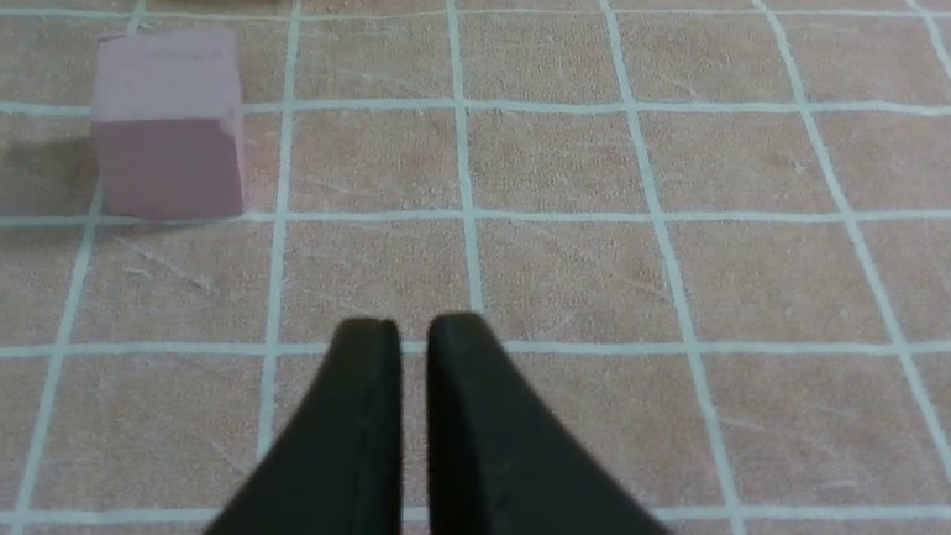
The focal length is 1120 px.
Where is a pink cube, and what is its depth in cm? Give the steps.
Position in the image: (168, 85)
Endpoints: (164, 34), (171, 219)
Span in the image = sqrt((171 - 164)**2 + (219 - 34)**2) = 185 px
Physical span ~ 4.7 cm
Depth = focal length * physical span / span in the image = 1120 * 4.7 / 185 = 28.5 cm
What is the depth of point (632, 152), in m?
0.304
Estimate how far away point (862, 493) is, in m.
0.231
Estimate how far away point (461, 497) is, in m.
0.090
